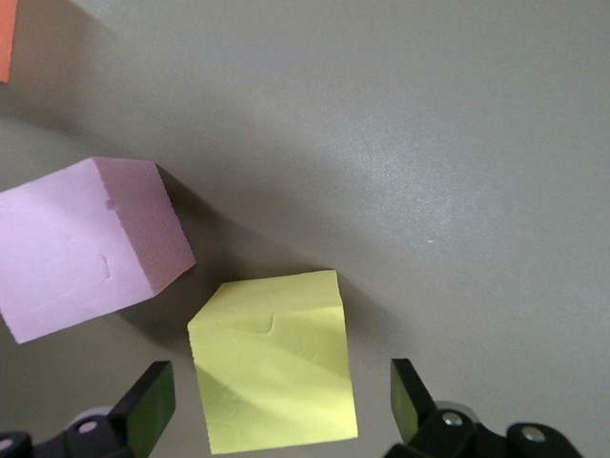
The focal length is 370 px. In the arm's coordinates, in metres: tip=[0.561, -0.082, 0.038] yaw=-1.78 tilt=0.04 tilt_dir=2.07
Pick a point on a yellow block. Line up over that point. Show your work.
Yellow block: pixel (270, 341)
Where the gripper would land: (283, 364)
Gap right in the image: about -0.003 m
Gap up in the image: about 0.019 m
Image right, in the arm's axes = (cos(yaw), sin(yaw)) = (cos(-1.78), sin(-1.78)) = (-0.208, -0.978)
Image up, in the arm's axes = (-sin(yaw), cos(yaw)) = (0.978, -0.208)
Move = gap right * image right + gap up * image up = -0.003 * (-0.208, -0.978) + 0.019 * (0.978, -0.208) = (0.019, -0.001) m
New position = tip + move = (0.561, -0.082) + (0.019, -0.001) = (0.580, -0.083) m
Distance to move = sqrt(0.019^2 + (-0.001)^2) = 0.019 m
Already lined up (within 0.02 m)? 0.019 < 0.02, so yes
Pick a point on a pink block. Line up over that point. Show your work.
Pink block: pixel (93, 243)
Where the gripper would land: (283, 364)
Gap right in the image: about -0.071 m
Gap up in the image: about 0.057 m
Image right, in the arm's axes = (cos(yaw), sin(yaw)) = (cos(-1.78), sin(-1.78)) = (-0.208, -0.978)
Image up, in the arm's axes = (-sin(yaw), cos(yaw)) = (0.978, -0.208)
Move = gap right * image right + gap up * image up = -0.071 * (-0.208, -0.978) + 0.057 * (0.978, -0.208) = (0.071, 0.058) m
New position = tip + move = (0.561, -0.082) + (0.071, 0.058) = (0.632, -0.024) m
Distance to move = sqrt(0.071^2 + 0.058^2) = 0.092 m
Already lined up (within 0.02 m)? 0.092 >= 0.02, so no
